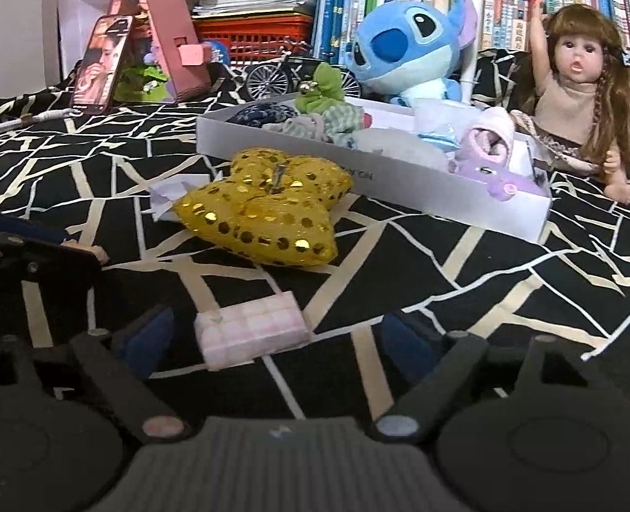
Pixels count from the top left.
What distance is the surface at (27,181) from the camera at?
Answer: ~268 mm
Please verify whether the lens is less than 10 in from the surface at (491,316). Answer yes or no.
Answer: yes
